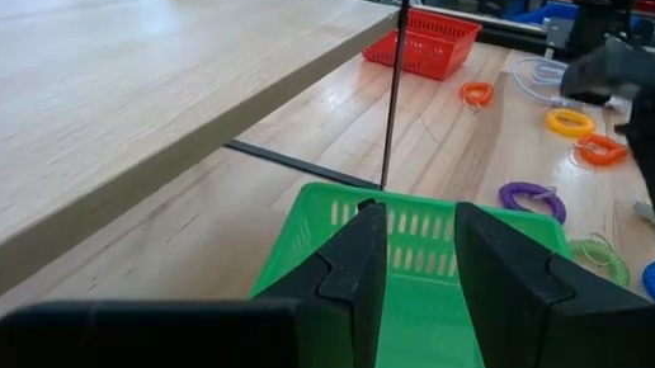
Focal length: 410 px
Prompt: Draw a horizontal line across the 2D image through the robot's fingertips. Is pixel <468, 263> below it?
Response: yes

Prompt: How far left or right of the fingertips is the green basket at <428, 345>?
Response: 1.4 cm right

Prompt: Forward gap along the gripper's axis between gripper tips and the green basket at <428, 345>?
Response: 8.5 cm

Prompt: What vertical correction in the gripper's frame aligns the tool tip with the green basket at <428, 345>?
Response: 12.8 cm down

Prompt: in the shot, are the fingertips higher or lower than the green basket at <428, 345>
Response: higher

